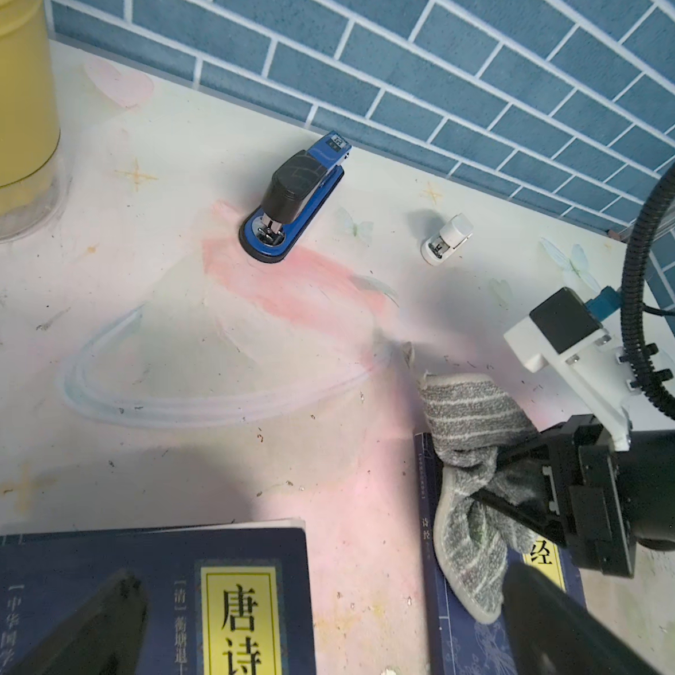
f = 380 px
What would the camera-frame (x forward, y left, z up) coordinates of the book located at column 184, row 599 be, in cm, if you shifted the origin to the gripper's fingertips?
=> (5.2, 5.3, -3.7)
